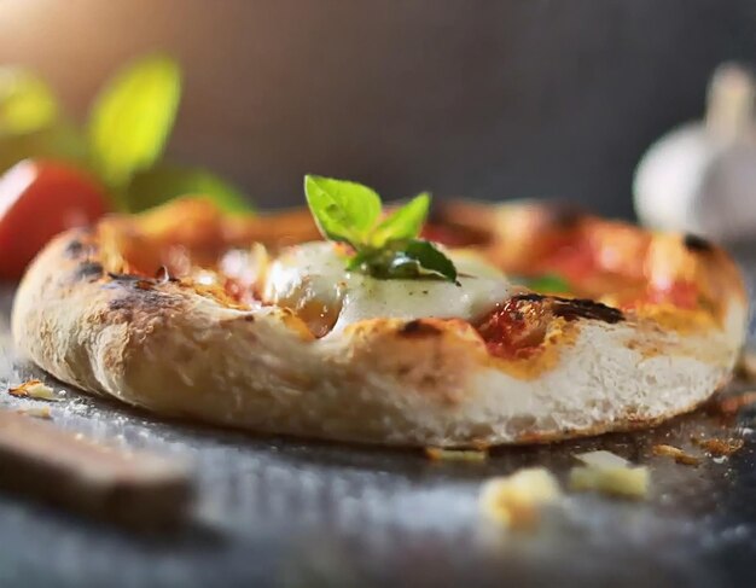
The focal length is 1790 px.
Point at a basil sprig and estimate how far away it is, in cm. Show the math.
Position in the image: (376, 233)
Endpoints: (304, 186), (455, 279)
Span in the image = sqrt((455 - 304)^2 + (279 - 186)^2) = 177 px
Real span ≈ 5.9 cm
Distance from the camera = focal length * real span / span in the image = 1790 * 5.9 / 177 = 59.7 cm
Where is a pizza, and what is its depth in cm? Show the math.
Position in the image: (387, 318)
Endpoints: (18, 306), (743, 330)
Span in the image = sqrt((743 - 18)^2 + (330 - 306)^2) = 725 px
Real span ≈ 23.5 cm
Distance from the camera = focal length * real span / span in the image = 1790 * 23.5 / 725 = 58.0 cm
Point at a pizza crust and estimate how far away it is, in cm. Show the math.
Position in the image: (350, 364)
Endpoints: (12, 327), (707, 394)
Span in the image = sqrt((707 - 12)^2 + (394 - 327)^2) = 698 px
Real span ≈ 21.5 cm
Distance from the camera = focal length * real span / span in the image = 1790 * 21.5 / 698 = 55.1 cm
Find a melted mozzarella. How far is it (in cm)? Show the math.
Position in the image: (374, 296)
Endpoints: (266, 284), (510, 294)
Span in the image = sqrt((510 - 266)^2 + (294 - 284)^2) = 244 px
Real span ≈ 8.0 cm
Distance from the camera = focal length * real span / span in the image = 1790 * 8.0 / 244 = 58.7 cm
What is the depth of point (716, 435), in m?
0.581
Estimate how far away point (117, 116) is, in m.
0.867
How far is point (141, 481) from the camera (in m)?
0.462
